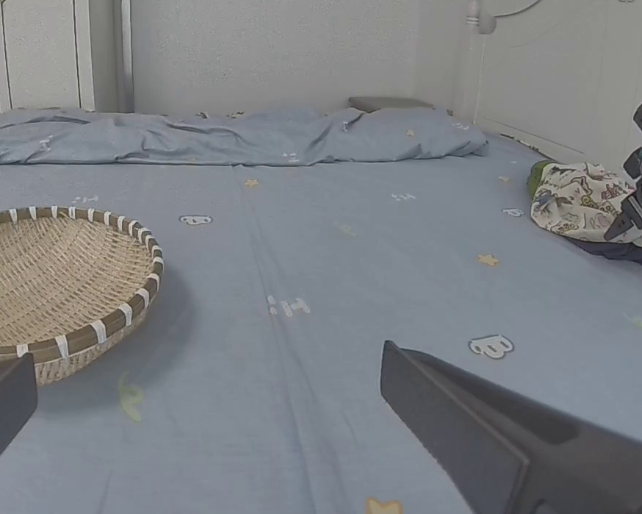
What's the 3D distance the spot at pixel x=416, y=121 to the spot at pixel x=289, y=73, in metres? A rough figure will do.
Straight line: 0.96 metres.
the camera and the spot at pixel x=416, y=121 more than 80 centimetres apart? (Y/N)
Y
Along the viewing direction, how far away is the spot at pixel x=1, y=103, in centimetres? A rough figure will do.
Looks like 100 centimetres.
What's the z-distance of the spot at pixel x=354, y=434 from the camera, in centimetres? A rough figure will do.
I'd estimate 32 centimetres.
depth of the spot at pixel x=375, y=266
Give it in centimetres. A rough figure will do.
Estimated at 54 centimetres.
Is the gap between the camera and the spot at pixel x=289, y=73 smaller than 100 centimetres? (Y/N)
N
